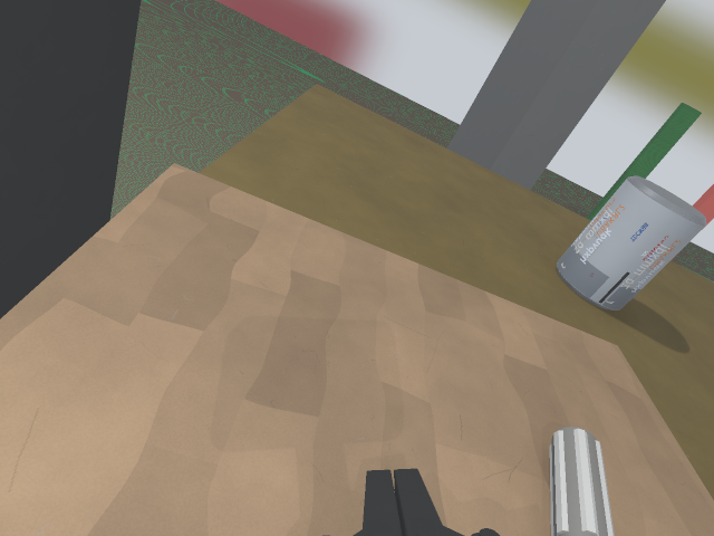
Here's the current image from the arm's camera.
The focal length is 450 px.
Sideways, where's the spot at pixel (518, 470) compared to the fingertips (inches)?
For the spot at pixel (518, 470): 2.6 in right.
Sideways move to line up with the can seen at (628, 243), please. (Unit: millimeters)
Looks like 225 mm right.
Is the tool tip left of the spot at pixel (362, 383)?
no
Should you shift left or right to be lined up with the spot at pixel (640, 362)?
It's right for the spot at pixel (640, 362).
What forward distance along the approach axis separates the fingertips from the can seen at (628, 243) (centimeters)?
Still 23.0 cm.
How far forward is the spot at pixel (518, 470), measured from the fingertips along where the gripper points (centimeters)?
5.7 cm ahead.
